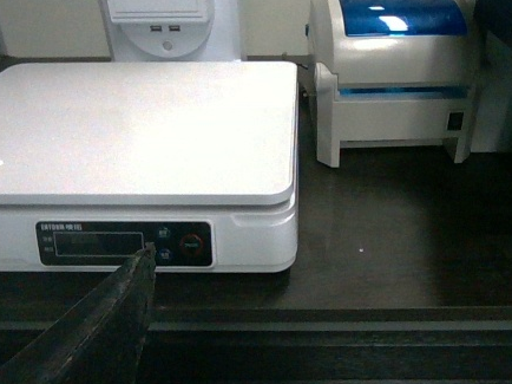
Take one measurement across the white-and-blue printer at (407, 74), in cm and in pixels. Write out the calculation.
Real size ≈ 16.8 cm
Edges: (314, 77), (476, 72)
Apparent size = √((476 − 314)² + (77 − 72)²) = 162 px
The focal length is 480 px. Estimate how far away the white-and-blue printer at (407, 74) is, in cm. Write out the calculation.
Depth = focal length × real size / apparent size = 480 × 16.8 / 162 = 49.8 cm
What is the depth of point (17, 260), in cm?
36.5
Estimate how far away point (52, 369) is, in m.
0.068
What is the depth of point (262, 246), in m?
0.362
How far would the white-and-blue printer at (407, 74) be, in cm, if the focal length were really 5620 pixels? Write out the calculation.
Depth = focal length × real size / apparent size = 5620 × 16.8 / 162 = 582.8 cm
